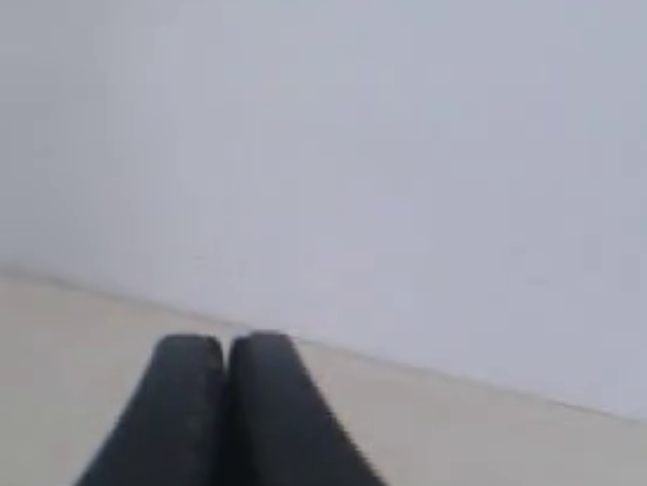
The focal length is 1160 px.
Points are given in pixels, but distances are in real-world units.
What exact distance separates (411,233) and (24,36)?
272mm

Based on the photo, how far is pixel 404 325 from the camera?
0.78 metres

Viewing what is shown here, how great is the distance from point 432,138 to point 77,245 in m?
0.25

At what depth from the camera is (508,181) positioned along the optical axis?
2.342 ft

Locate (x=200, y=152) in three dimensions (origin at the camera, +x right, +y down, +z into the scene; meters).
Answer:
(-0.078, -0.056, 0.735)

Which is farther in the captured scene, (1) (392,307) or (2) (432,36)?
(1) (392,307)

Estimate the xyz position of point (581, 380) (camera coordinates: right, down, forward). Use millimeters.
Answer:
(161, 84, 775)

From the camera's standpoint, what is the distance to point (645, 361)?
0.76 metres

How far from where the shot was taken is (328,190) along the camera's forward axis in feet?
2.41

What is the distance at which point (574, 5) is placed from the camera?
25.85 inches

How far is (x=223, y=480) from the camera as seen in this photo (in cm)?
10.3

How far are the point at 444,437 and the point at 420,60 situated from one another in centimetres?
22.6

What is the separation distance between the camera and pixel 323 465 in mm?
92

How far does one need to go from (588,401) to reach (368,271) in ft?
0.53

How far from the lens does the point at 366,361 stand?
784mm

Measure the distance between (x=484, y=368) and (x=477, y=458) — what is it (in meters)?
0.08

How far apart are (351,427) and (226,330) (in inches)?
4.51

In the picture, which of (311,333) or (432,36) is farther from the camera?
(311,333)

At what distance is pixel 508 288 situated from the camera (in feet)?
2.46

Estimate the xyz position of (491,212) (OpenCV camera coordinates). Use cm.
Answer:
(10.2, -1.9, 72.6)
